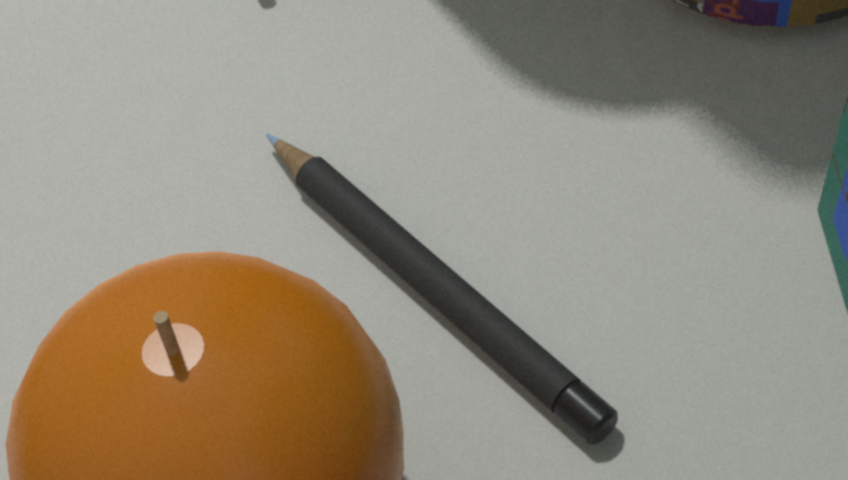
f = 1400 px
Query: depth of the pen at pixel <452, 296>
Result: 32 cm.
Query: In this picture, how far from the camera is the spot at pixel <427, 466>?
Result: 30 cm.
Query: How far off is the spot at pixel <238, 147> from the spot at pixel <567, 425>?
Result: 12 cm.
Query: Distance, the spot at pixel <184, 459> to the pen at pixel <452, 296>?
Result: 10 cm.
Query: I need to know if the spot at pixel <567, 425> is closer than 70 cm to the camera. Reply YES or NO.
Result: YES.
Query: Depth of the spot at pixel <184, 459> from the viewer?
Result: 23 cm.
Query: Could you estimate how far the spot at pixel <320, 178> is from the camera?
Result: 34 cm.
